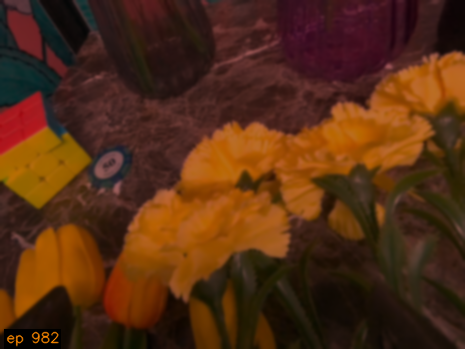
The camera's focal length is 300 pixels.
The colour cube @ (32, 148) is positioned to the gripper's left.
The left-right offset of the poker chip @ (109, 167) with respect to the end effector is 8.9 cm to the left.
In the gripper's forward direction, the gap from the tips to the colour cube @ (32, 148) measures 13.0 cm.
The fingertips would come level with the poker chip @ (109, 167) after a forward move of 14.8 cm.
